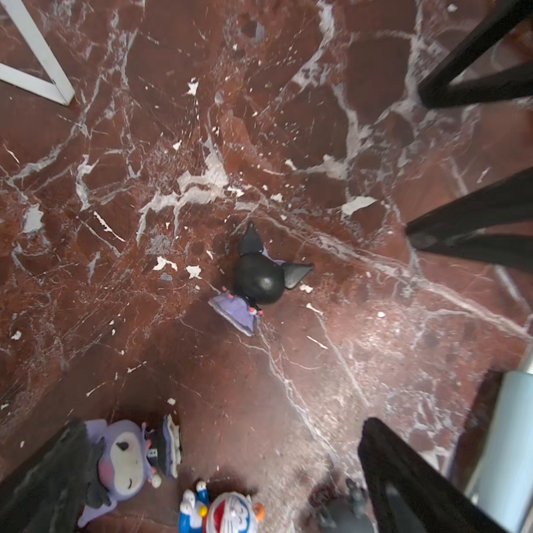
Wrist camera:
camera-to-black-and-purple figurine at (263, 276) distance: 7 in
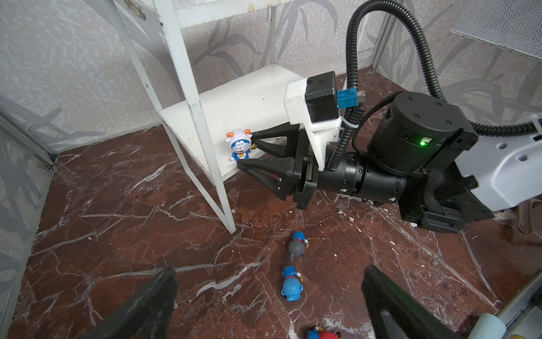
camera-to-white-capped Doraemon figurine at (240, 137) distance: 10 in
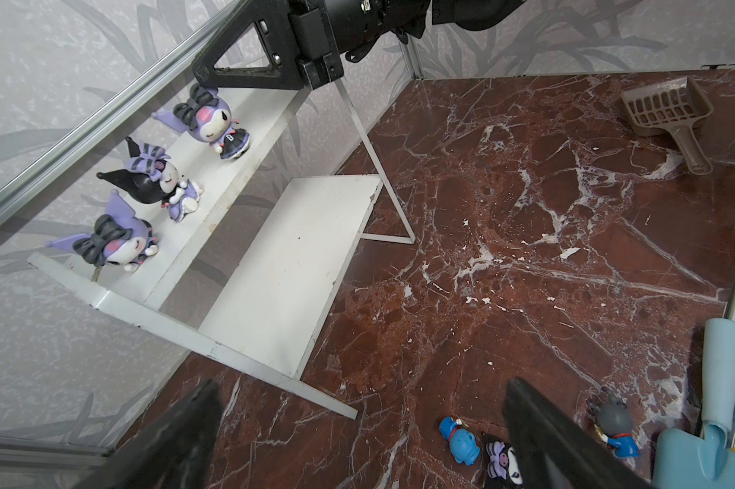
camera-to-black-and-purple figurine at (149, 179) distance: 8 in
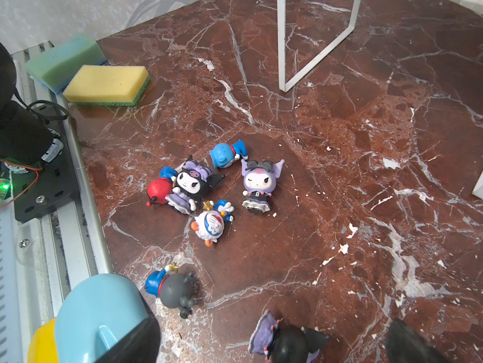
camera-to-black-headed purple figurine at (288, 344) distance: 7 in
